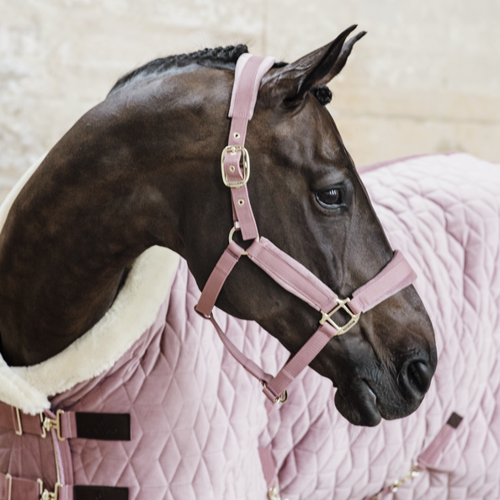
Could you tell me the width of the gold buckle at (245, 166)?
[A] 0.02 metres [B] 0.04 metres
B
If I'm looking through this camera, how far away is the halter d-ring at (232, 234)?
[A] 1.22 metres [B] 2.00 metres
A
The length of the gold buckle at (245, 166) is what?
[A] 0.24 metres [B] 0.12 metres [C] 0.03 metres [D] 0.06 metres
D
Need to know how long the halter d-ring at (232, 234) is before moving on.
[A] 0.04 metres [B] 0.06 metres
A
